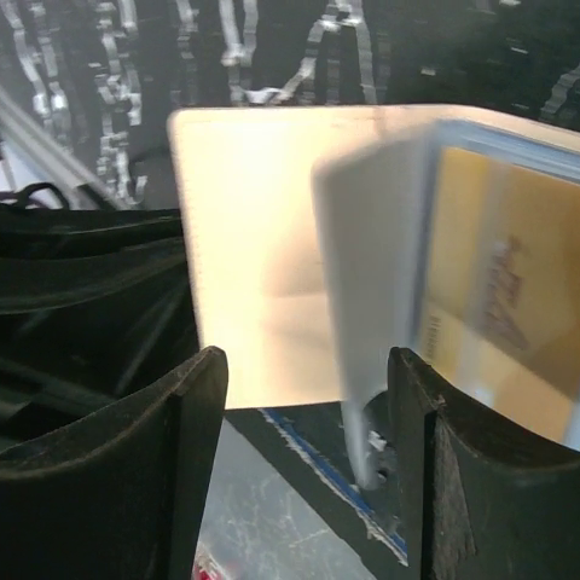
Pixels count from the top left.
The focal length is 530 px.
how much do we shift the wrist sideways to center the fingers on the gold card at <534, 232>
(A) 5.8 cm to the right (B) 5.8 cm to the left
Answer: A
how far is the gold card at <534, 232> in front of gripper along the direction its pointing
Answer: 1.1 cm
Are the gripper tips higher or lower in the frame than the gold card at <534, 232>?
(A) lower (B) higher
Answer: A
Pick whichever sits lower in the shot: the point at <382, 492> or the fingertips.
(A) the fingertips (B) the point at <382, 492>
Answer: B
